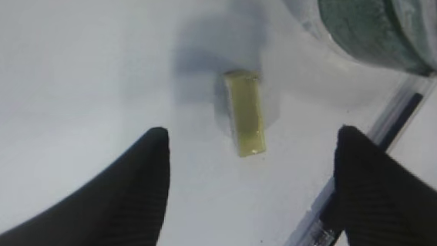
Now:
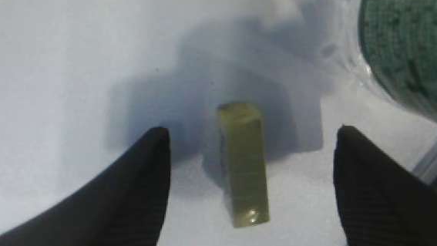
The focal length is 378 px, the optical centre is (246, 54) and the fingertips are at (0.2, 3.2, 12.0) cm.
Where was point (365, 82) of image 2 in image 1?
[332, 47]
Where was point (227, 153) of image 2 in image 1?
[232, 104]
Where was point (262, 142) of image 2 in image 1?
[257, 93]
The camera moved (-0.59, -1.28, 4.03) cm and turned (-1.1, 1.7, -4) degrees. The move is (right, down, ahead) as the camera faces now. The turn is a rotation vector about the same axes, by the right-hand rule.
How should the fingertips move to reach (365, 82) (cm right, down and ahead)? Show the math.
Match in image 1: (332, 47)
Lens distortion: small
Corrected for the turn = (332, 47) rotated by (1.1, -1.7, 4) degrees = (321, 45)
Shift in x = 321 - 365 = -44 px
Pixels from centre = 321 - 246 = 75 px
Depth = (focal length · move right - pixels from centre · move ahead) / shift = (378 · (-0.59) - 75 · 4.03) / (-44) = (-223.02 - 302.25) / (-44) = -525.27 / (-44) = 11.9 cm
Right of the camera = (x - centre x) · depth / focal length = (365 - 246) · 11.9 / 378 = 3.7 cm
Down from the camera = (y - centre y) · depth / focal length = (82 - 54) · 11.9 / 378 = 0.9 cm
Offset = (right, down, depth) - fingertips = (3.7, 0.9, 11.9) - (0.2, 3.2, 12.0) = (3.5, -2.3, -0.1) cm
Would the fingertips close on that exact spot? no
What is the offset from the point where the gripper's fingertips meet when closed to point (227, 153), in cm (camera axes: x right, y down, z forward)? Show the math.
Match in image 1: (232, 104)
Lens distortion: small
Corrected for the turn = (232, 104) rotated by (1.1, -1.7, 4) degrees = (218, 95)
Shift in y = 95 - 153 = -58 px
Pixels from centre = 95 - 54 = 41 px
Depth = (focal length · move down - pixels from centre · move ahead) / shift = (378 · (-1.28) - 41 · 4.03) / (-58) = (-483.84 - 165.23) / (-58) = -649.07 / (-58) = 11.2 cm
Right of the camera = (x - centre x) · depth / focal length = (227 - 246) · 11.2 / 378 = -0.6 cm
Down from the camera = (y - centre y) · depth / focal length = (153 - 54) · 11.2 / 378 = 2.9 cm
Offset = (right, down, depth) - fingertips = (-0.6, 2.9, 11.2) - (0.2, 3.2, 12.0) = (-0.8, -0.3, -0.8) cm
Would the fingertips close on that exact spot? yes
